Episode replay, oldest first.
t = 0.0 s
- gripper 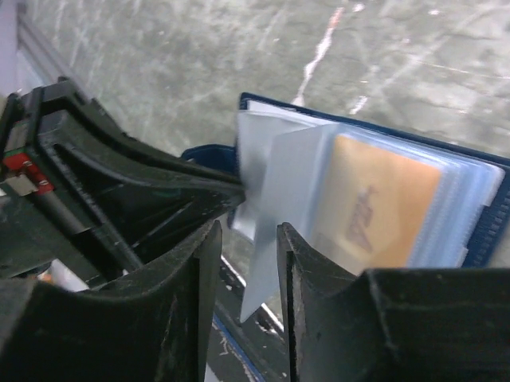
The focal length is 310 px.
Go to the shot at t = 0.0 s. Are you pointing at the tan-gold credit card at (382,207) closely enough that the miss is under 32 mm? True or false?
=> false
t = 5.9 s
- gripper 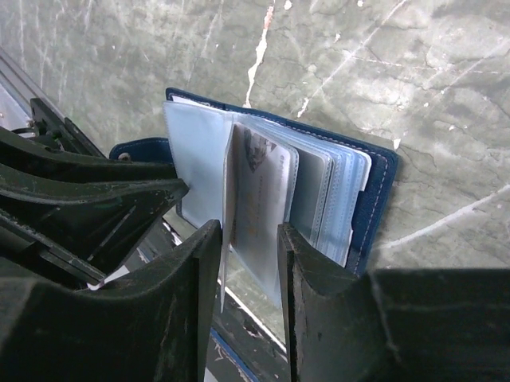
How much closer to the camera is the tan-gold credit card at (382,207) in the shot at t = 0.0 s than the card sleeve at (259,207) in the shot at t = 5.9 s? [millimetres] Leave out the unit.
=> 24
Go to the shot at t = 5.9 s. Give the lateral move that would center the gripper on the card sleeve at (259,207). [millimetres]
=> right: 2
